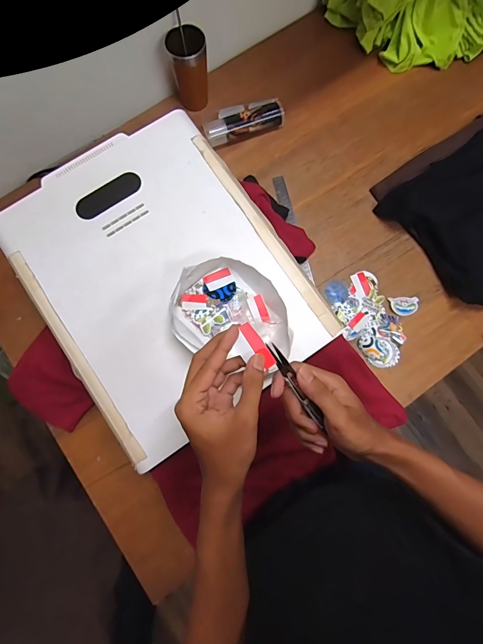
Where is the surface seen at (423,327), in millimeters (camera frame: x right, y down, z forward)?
(392, 12, 729)

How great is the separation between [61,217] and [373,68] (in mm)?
823

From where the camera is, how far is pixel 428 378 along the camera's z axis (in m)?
0.723

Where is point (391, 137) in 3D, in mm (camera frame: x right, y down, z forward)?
(352, -434, 797)

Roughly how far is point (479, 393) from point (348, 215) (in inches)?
48.85

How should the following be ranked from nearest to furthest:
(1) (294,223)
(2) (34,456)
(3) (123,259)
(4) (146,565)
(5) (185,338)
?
(5) (185,338) < (3) (123,259) < (4) (146,565) < (1) (294,223) < (2) (34,456)

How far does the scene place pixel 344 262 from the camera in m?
0.768

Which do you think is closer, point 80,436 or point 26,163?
point 80,436

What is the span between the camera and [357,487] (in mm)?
507

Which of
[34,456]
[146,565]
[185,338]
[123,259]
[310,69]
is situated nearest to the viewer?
[185,338]

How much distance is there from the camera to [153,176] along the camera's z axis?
59.3 cm

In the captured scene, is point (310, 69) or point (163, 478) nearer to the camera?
point (163, 478)

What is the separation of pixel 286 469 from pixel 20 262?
613mm

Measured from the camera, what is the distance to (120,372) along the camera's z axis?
1.762 ft

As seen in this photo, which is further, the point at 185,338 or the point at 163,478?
the point at 163,478

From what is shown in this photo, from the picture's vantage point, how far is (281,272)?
573mm

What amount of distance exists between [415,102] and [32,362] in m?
1.053

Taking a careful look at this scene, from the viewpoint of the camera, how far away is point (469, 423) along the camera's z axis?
4.871 feet

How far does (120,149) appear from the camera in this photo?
23.80 inches

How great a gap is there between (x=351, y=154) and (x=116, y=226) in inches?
22.66

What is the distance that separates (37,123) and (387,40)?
0.877 m

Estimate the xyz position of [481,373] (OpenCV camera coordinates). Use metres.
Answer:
(1.075, 0.232, 1.518)

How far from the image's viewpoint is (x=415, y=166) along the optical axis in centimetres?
78.7
